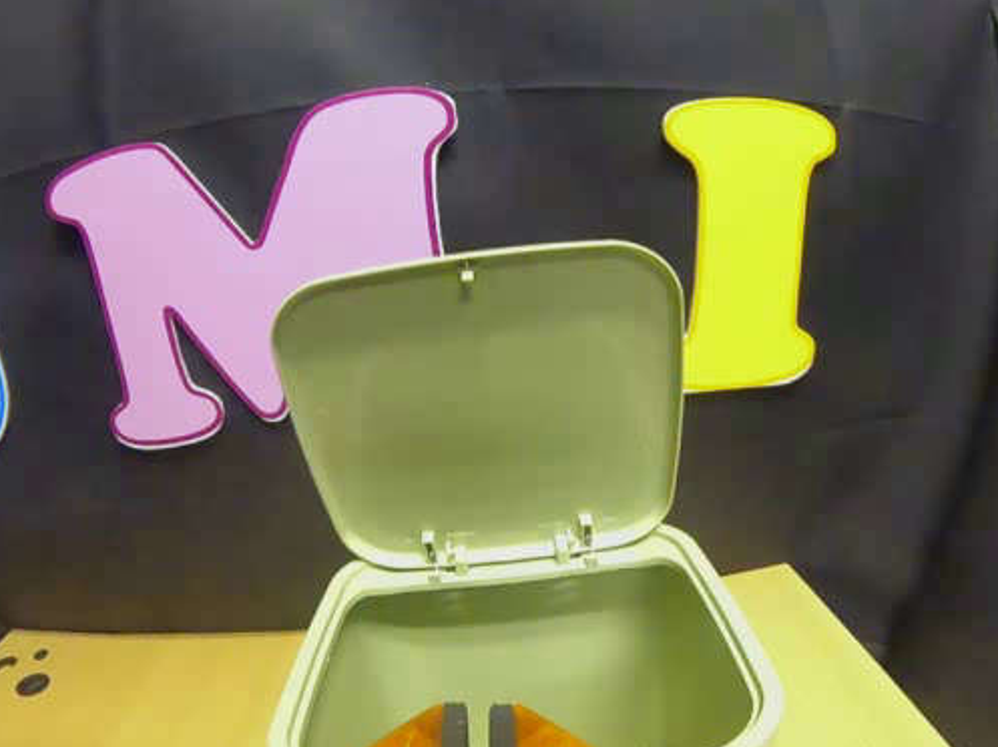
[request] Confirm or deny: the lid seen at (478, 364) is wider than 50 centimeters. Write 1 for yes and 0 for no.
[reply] 0
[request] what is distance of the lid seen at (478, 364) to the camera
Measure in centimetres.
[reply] 31.9 centimeters
